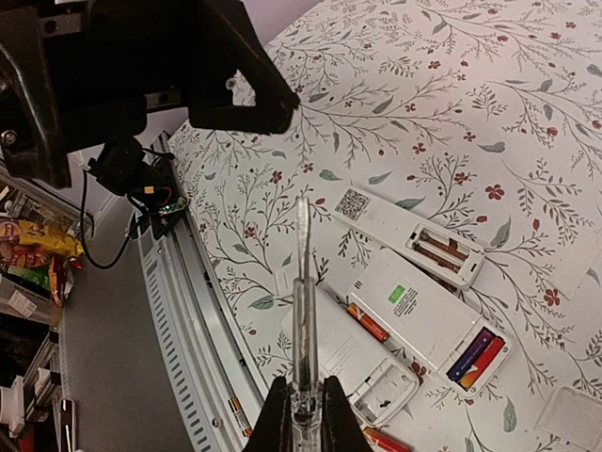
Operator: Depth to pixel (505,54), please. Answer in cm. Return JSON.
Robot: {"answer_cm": 29.8}
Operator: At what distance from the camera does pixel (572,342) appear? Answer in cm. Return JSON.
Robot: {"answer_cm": 16.7}
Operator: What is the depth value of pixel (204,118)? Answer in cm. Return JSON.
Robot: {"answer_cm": 14.3}
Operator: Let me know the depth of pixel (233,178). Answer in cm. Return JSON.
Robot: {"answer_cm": 44.8}
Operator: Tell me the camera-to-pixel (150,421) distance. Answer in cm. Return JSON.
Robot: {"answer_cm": 33.3}
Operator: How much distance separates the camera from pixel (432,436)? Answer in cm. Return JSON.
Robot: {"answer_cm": 19.3}
